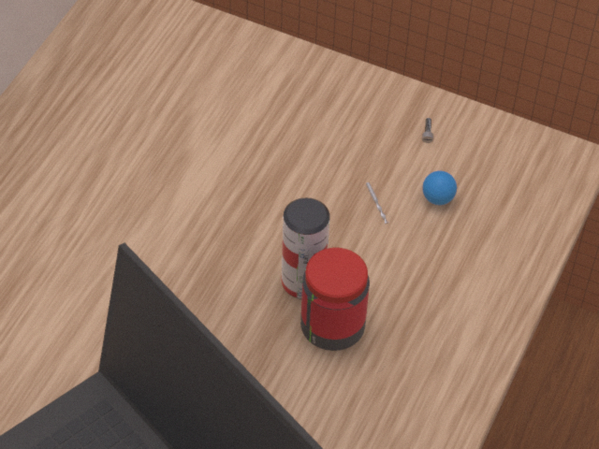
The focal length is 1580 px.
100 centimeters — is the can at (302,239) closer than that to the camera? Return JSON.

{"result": false}

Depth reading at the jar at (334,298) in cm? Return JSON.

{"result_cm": 175}

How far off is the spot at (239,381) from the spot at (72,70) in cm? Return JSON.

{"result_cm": 68}

